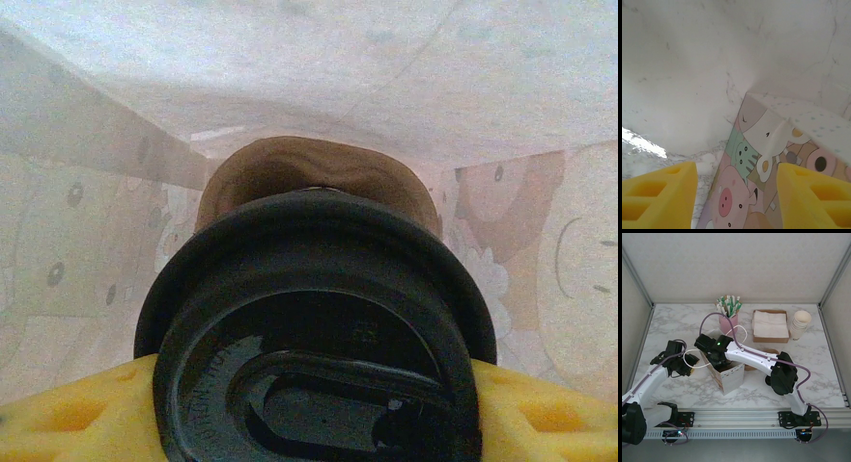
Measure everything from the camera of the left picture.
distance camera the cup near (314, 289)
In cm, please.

7.2 cm

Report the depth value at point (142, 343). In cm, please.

9.2 cm

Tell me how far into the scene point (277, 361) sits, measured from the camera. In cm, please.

7.6 cm

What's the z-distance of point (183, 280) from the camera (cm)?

8.9 cm

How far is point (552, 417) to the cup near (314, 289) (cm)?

5.0 cm

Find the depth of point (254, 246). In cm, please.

8.4 cm

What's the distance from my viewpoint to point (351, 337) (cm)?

7.5 cm

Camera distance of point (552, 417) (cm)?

7.0 cm

